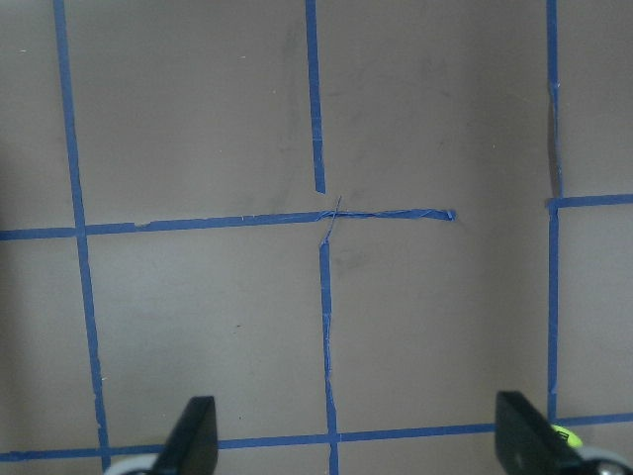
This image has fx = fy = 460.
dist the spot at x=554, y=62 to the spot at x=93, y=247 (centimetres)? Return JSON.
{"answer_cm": 50.3}
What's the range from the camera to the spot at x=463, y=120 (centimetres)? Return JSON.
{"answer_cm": 46.4}
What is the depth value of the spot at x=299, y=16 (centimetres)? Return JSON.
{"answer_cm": 45.0}
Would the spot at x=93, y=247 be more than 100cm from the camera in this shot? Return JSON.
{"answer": false}
